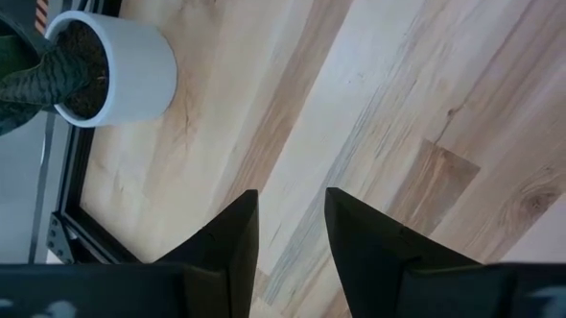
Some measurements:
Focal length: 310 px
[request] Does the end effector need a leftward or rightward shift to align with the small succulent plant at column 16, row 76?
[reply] left
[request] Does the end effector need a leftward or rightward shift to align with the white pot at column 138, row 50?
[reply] left
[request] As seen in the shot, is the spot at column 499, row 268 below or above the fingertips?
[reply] below
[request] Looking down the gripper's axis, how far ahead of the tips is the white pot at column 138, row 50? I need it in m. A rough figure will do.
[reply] 0.19 m
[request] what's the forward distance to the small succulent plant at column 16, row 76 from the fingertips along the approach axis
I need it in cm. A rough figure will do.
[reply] 10 cm
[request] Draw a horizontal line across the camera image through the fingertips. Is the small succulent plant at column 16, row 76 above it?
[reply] yes
